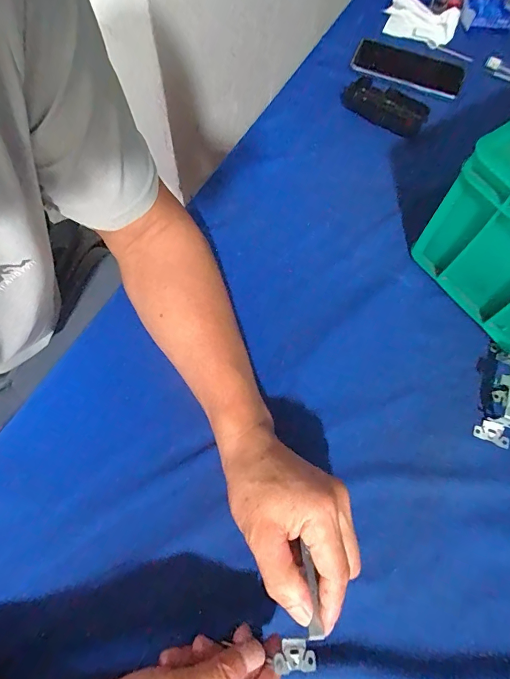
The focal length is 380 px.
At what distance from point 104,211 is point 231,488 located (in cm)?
22.6

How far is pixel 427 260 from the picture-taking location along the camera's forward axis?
16.58 inches

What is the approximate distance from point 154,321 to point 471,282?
0.323m

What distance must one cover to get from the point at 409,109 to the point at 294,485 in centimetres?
51.9

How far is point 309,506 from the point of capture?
0.823 ft

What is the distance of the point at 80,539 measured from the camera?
1.057 ft

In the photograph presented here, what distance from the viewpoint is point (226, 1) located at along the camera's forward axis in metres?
0.747

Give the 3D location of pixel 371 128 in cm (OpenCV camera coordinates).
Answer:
(16.0, -29.1, 52.0)

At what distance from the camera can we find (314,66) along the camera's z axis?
53.9 cm

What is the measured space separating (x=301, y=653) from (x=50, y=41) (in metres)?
0.387

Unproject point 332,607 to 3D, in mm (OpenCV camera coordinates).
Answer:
(50, 174, 247)

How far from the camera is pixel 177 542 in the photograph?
1.037 ft

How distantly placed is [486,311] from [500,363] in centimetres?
5.5

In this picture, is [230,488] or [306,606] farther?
[230,488]

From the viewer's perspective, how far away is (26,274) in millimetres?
278

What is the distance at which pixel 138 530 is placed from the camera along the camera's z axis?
322mm

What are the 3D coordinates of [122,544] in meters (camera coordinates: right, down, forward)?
(-0.109, 0.169, 0.315)

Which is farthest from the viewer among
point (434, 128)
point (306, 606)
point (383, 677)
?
point (434, 128)

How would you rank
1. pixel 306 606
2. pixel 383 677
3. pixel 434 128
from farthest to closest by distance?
pixel 434 128, pixel 383 677, pixel 306 606

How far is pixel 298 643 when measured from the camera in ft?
0.854

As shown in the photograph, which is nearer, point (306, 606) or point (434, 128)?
point (306, 606)

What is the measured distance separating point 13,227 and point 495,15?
77.4cm
